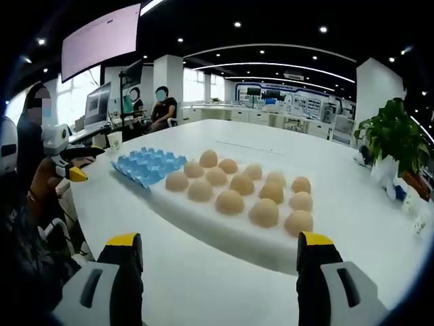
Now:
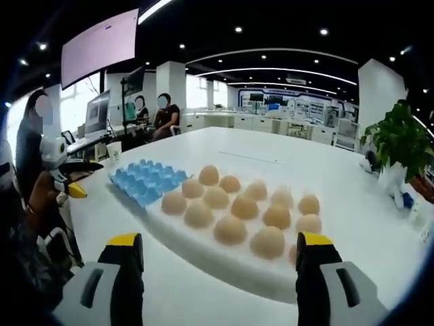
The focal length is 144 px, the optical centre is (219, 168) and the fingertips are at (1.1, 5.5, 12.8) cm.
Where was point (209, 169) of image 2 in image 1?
[209, 154]
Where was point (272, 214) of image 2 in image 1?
[267, 191]
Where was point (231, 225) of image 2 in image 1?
[230, 199]
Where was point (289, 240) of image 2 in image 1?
[283, 213]
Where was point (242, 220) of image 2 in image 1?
[240, 195]
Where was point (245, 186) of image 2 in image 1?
[242, 168]
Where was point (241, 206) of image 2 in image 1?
[238, 184]
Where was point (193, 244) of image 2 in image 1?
[195, 216]
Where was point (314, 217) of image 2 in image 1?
[306, 196]
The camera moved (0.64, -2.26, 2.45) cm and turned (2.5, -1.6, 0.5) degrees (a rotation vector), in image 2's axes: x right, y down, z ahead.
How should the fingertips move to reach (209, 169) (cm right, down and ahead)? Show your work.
Same point in image 1: (209, 154)
Lens distortion: small
Without the rotation = (209, 154) rotated by (-2.5, 1.6, -0.5) degrees = (213, 160)
Parallax in y = 160 - 169 = -9 px, too small to triangulate
Estimated depth ≈ 30.1 cm
Right of the camera = (x - centre x) · depth / focal length = (209 - 219) · 30.1 / 144 = -2.1 cm
Down from the camera = (y - centre y) · depth / focal length = (169 - 168) · 30.1 / 144 = 0.2 cm
Offset = (right, down, depth) - fingertips = (-2.1, 0.2, 30.1) - (1.1, 5.5, 12.8) = (-3.2, -5.3, 17.3) cm
Is that point where the fingertips would close? no
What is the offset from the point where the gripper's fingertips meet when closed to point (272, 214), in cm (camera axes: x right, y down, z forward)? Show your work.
Same point in image 1: (267, 191)
Lens distortion: too large to triangulate
Estimated depth ≈ 19.0 cm
Right of the camera ≈ 7.7 cm
Down from the camera ≈ 6.6 cm
Offset = (right, down, depth) - fingertips = (7.7, 6.6, 19.0) - (1.1, 5.5, 12.8) = (6.6, 1.1, 6.2) cm
Is that point where the fingertips would close? no
